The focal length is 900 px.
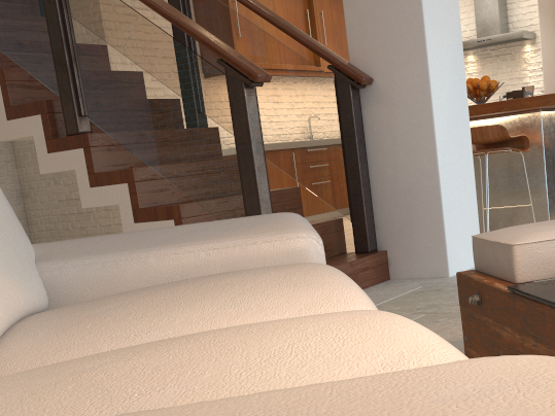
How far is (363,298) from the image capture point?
5.21 feet

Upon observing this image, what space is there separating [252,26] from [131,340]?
3.72 meters

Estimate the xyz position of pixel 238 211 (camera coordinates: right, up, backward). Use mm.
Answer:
(-172, -21, -4098)

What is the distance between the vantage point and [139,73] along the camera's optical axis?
14.2ft

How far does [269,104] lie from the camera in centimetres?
503

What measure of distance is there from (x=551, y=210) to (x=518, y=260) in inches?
176

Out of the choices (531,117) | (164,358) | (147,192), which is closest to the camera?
(164,358)

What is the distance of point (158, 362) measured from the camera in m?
1.08

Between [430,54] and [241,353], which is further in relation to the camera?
[430,54]

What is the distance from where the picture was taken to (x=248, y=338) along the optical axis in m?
1.14

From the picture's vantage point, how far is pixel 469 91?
665 cm

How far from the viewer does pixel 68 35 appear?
4539 millimetres

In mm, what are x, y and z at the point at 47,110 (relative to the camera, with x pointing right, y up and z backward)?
(-1114, 459, -4647)

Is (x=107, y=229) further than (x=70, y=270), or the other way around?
(x=107, y=229)

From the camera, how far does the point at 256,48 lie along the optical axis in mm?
5035

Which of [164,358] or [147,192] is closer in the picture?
[164,358]

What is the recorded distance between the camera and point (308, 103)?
4881mm

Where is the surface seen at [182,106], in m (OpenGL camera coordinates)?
(-0.42, 0.44, -4.21)

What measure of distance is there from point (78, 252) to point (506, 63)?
32.4 feet

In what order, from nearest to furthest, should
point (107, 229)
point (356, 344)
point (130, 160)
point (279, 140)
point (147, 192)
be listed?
point (356, 344)
point (147, 192)
point (130, 160)
point (279, 140)
point (107, 229)

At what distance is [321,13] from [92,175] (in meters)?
7.04

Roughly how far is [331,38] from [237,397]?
35.6 ft

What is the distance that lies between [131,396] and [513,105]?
17.9ft
